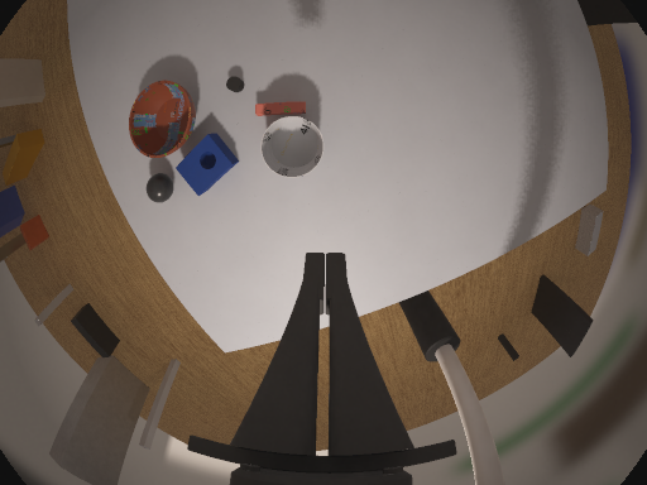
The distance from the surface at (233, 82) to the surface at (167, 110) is 0.102 m.
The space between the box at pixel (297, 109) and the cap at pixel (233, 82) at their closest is 0.030 m.
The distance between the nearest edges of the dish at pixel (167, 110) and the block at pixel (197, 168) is 0.013 m.
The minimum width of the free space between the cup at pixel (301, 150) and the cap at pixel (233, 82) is 0.067 m.
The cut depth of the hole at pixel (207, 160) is 0.017 m.
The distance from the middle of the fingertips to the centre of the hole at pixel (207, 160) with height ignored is 0.132 m.
